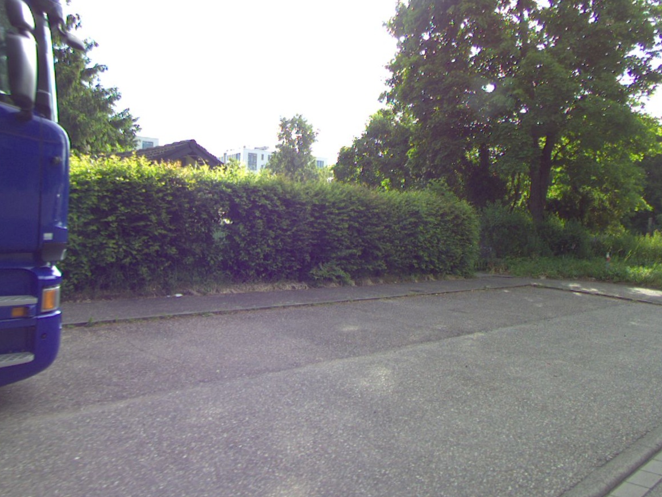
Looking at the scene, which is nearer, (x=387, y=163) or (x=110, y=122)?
(x=110, y=122)

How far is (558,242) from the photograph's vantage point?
71.3 feet

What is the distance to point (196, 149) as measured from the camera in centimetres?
1308

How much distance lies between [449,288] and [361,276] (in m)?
1.98

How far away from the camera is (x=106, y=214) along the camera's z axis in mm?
8656

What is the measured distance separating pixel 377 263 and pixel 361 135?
1704 centimetres

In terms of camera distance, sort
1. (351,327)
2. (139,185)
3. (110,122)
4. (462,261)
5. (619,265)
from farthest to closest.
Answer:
(110,122) → (619,265) → (462,261) → (139,185) → (351,327)

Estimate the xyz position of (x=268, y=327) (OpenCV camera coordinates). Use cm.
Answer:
(-86, 101, 758)

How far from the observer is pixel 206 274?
1026 cm

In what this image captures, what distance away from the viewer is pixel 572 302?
13458 millimetres

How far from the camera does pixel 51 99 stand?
3.73 meters

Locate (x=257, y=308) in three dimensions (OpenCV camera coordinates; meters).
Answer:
(-1.16, 0.92, 8.83)

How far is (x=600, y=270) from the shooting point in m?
19.5

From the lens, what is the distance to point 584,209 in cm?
2394

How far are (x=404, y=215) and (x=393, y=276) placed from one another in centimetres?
155

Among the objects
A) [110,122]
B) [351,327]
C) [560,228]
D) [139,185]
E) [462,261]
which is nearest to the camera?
[351,327]

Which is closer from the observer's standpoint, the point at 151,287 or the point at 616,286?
the point at 151,287

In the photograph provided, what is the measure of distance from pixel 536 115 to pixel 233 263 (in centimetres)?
1261

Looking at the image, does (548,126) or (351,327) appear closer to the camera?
(351,327)

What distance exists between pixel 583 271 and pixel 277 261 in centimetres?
1200

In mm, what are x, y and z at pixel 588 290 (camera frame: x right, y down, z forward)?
(6526, 1024, 15869)

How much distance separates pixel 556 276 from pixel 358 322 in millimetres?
12494

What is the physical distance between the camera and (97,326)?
21.9 feet
